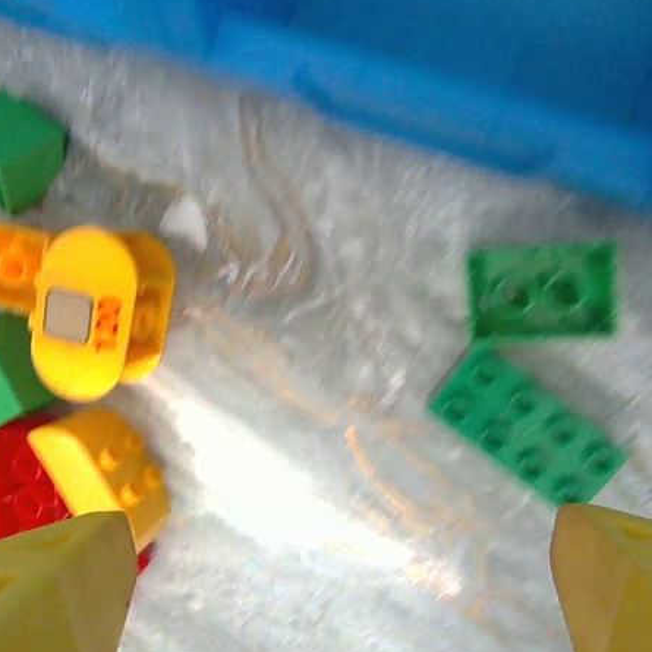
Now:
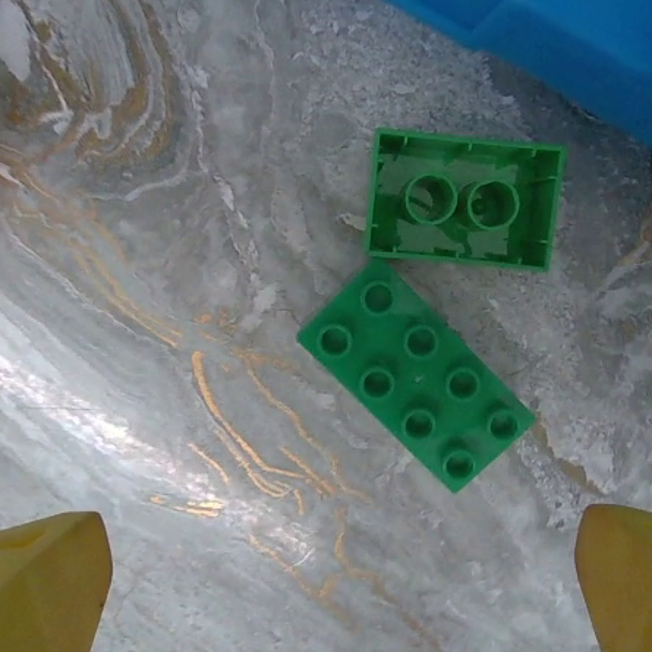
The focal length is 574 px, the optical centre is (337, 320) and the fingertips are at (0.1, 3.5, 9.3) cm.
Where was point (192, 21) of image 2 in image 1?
[316, 187]
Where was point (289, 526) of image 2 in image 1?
[438, 559]
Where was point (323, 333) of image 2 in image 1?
[445, 407]
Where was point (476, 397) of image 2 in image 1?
[575, 443]
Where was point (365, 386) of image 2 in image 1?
[484, 442]
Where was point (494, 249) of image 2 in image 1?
[573, 323]
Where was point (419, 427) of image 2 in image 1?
[532, 470]
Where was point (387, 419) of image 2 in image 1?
[506, 467]
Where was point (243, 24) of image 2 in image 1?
[352, 183]
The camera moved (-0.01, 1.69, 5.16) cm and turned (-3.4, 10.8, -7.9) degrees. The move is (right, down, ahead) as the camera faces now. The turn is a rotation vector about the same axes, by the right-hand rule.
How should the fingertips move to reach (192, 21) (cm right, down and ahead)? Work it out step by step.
Same point in image 1: (316, 187)
Lens distortion: small
Without the rotation = (316, 187) rotated by (3.4, -10.8, 7.9) degrees = (227, 138)
Disparity in y = 138 - 21 = 117 px
Pixels from centre = 138 - 320 = -182 px
Depth = (focal length * move down - pixels from centre * move ahead) / disparity = (574 * 1.69 - (-182) * 5.16) / 117 = (970.06 - (-939.12)) / 117 = 1909.18 / 117 = 16.3 cm
Right of the camera = (x - centre x) * depth / focal length = (192 - 337) * 16.3 / 574 = -4.1 cm
Down from the camera = (y - centre y) * depth / focal length = (21 - 320) * 16.3 / 574 = -8.5 cm
From the fingertips = (right, down, depth) - fingertips = (-4.1, -8.5, 16.3) - (0.1, 3.5, 9.3) = (-4.2, -12.0, 7.0) cm
Between the fingers? no
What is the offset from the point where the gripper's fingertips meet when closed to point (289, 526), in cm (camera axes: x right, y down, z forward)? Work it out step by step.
Same point in image 1: (438, 559)
Lens distortion: small
Without the rotation = (438, 559) rotated by (3.4, -10.8, 7.9) degrees = (298, 522)
Disparity in x = 298 - 289 = 9 px, too small to triangulate
Depth by eye ≈ 18.3 cm
Right of the camera = (x - centre x) * depth / focal length = (289 - 337) * 18.3 / 574 = -1.5 cm
Down from the camera = (y - centre y) * depth / focal length = (526 - 320) * 18.3 / 574 = 6.6 cm
From the fingertips = (right, down, depth) - fingertips = (-1.5, 6.6, 18.3) - (0.1, 3.5, 9.3) = (-1.6, 3.1, 9.0) cm
Between the fingers? no
